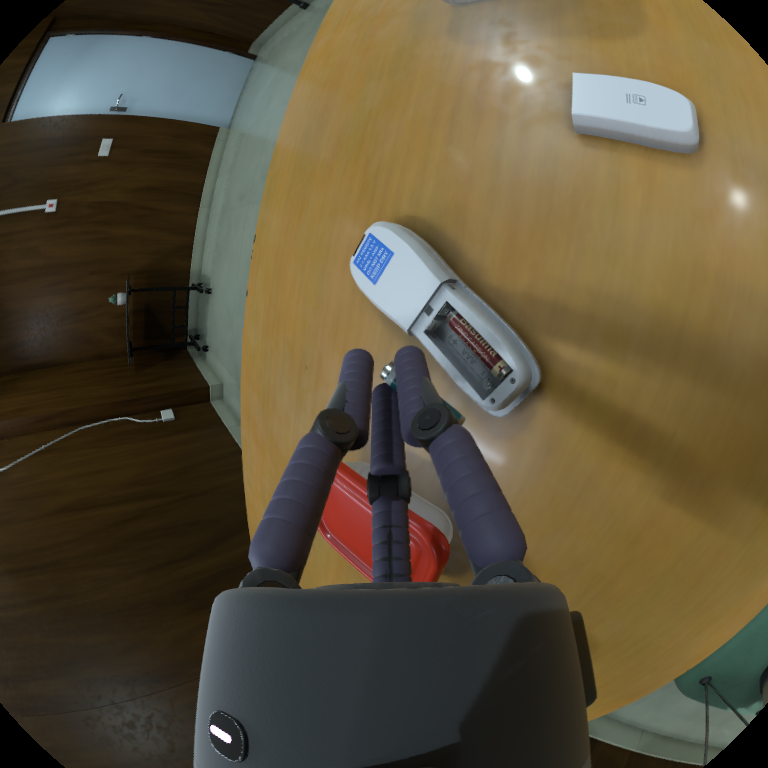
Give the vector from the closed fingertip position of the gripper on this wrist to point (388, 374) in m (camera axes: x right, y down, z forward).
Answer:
(0.002, -0.005, 0.005)

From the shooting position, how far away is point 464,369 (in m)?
0.160

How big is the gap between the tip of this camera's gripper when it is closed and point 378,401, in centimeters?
0.8

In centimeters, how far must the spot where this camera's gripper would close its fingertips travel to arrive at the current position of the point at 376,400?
0.9

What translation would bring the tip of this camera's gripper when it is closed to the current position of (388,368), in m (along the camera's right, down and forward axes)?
(0.002, -0.008, 0.005)

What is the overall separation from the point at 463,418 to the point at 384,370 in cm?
4.2

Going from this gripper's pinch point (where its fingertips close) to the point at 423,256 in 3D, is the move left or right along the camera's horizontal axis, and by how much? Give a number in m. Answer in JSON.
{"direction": "right", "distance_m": 0.022}

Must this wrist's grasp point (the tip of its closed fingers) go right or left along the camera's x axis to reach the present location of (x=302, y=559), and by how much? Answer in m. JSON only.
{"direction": "left", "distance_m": 0.019}

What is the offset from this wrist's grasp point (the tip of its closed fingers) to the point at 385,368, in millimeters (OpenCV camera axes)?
(0, -8, 5)

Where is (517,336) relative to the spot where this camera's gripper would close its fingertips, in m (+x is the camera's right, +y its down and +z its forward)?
(0.067, -0.025, 0.010)

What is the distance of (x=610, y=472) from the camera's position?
0.118m

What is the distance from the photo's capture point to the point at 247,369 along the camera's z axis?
0.393 meters

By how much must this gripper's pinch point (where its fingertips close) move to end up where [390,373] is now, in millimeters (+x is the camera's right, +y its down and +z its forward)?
(2, -5, 5)

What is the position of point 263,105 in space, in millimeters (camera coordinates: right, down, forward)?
(-746, -1723, 1183)

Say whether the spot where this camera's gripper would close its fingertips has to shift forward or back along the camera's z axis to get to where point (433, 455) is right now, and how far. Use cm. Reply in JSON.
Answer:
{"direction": "back", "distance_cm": 4.7}

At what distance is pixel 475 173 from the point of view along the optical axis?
0.144m

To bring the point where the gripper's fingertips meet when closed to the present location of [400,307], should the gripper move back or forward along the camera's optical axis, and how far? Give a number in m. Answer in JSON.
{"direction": "forward", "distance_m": 0.040}

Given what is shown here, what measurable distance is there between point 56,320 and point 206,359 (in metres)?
1.353

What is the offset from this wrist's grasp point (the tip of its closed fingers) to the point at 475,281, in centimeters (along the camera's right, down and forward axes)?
(5.1, -5.9, 2.9)
